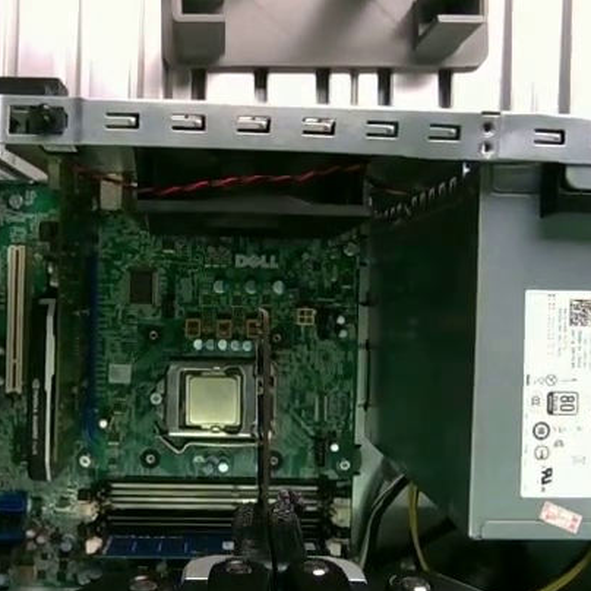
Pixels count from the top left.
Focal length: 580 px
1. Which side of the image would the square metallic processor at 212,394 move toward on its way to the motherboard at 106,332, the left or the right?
left
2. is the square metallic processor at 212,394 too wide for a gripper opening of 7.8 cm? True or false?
false
